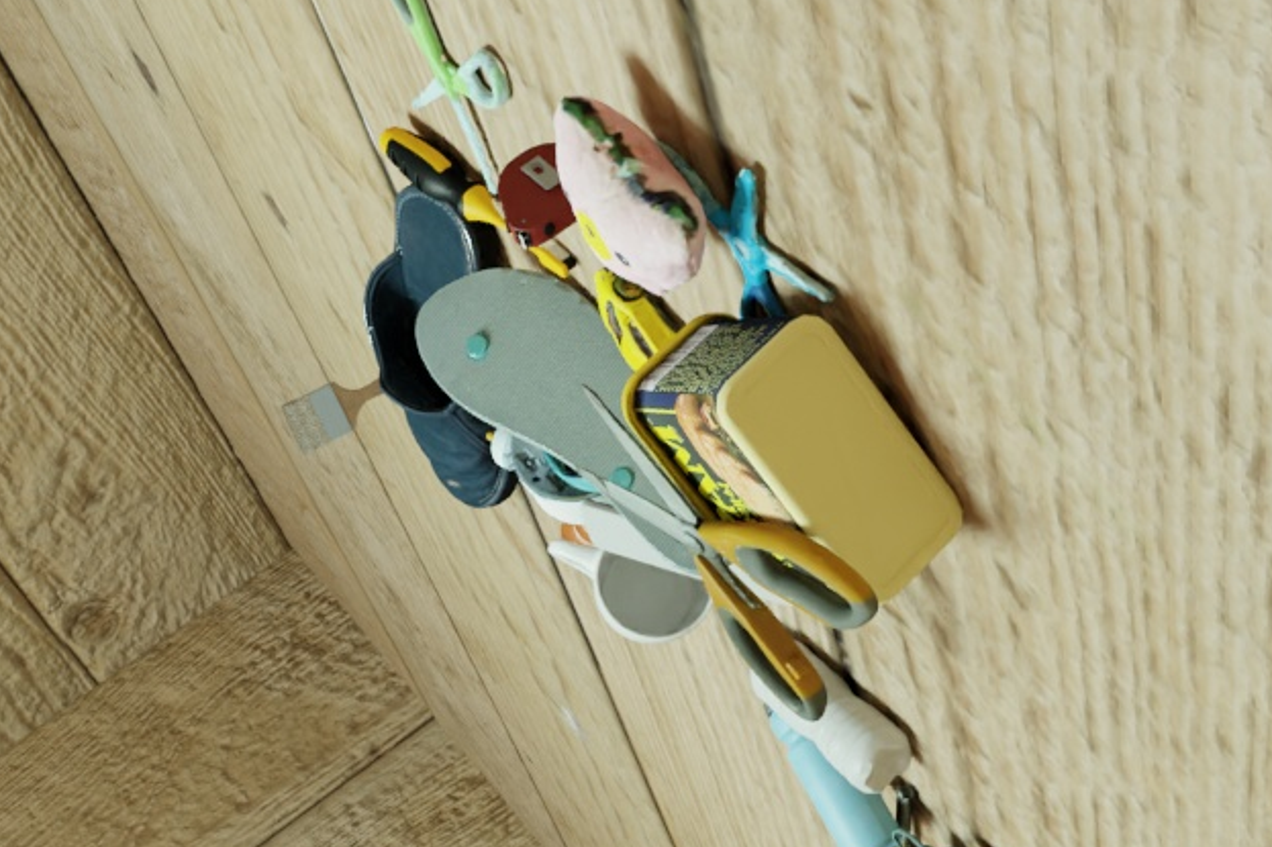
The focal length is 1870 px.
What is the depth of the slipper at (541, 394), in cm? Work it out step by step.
Opposite edges: (420, 306), (702, 509)
Real span across the view ≈ 20.9 cm
Span in pixels = √((702 − 420)² + (509 − 306)²) = 347 px
Depth = focal length × real span / span in pixels = 1870 × 20.9 / 347 = 112.6 cm
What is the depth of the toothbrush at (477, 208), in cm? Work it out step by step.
Opposite edges: (381, 135), (574, 262)
Real span across the view ≈ 14.4 cm
Span in pixels = √((574 − 381)² + (262 − 135)²) = 231 px
Depth = focal length × real span / span in pixels = 1870 × 14.4 / 231 = 116.6 cm
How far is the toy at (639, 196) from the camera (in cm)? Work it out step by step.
Opposite edges: (559, 100), (687, 282)
Real span across the view ≈ 10.4 cm
Span in pixels = √((687 − 559)² + (282 − 100)²) = 223 px
Depth = focal length × real span / span in pixels = 1870 × 10.4 / 223 = 87.2 cm
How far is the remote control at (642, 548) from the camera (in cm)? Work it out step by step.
Opposite edges: (594, 503), (757, 584)
Real span across the view ≈ 11.2 cm
Span in pixels = √((757 − 594)² + (584 − 503)²) = 182 px
Depth = focal length × real span / span in pixels = 1870 × 11.2 / 182 = 115.1 cm
